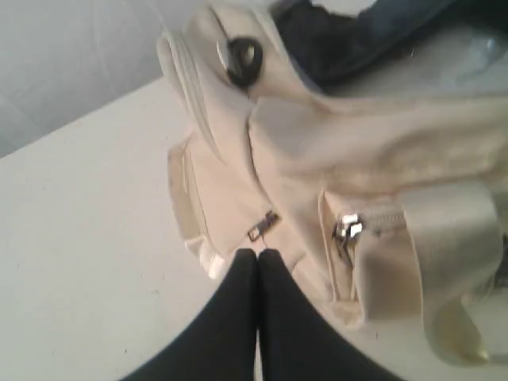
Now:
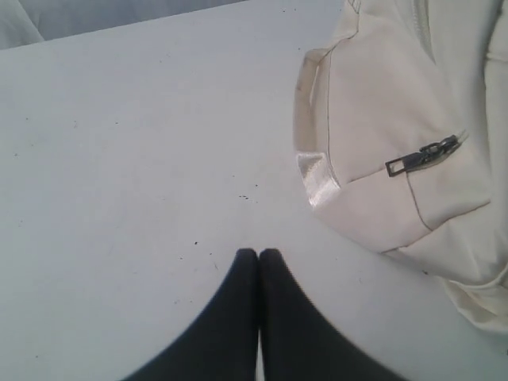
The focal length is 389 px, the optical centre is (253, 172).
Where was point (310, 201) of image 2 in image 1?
[209, 275]
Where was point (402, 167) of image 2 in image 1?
[258, 232]
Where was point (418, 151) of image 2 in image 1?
[265, 217]
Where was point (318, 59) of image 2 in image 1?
[181, 151]
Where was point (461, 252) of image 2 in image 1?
[309, 285]
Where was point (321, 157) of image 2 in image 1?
[204, 239]
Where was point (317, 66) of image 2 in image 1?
[182, 157]
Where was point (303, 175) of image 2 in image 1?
[197, 256]
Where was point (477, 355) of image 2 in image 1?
hidden
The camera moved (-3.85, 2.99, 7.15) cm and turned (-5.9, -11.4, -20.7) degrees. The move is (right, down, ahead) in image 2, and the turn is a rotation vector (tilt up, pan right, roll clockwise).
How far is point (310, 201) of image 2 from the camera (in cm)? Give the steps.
Same point in image 1: (209, 275)
Lens distortion: small
With the camera's turn undone = (209, 275) rotated by (5.9, 11.4, 20.7) degrees = (260, 225)
Shift in x = 260 - 310 = -50 px
Pixels from centre = 260 - 253 = 7 px
Depth = (focal length × move right - pixels from centre × move ahead) / shift = (389 × (-3.85) - 7 × 7.15) / (-50) = (-1497.65 - 50.05) / (-50) = -1547.7 / (-50) = 31.0 cm
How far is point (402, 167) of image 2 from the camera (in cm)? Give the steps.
Same point in image 1: (258, 232)
Lens distortion: small
With the camera's turn undone = (258, 232) rotated by (5.9, 11.4, 20.7) degrees = (320, 205)
Shift in x = 320 - 402 = -82 px
Pixels from centre = 320 - 253 = 67 px
Depth = (focal length × move right - pixels from centre × move ahead) / shift = (389 × (-3.85) - 67 × 7.15) / (-82) = (-1497.65 - 479.05) / (-82) = -1976.7 / (-82) = 24.1 cm
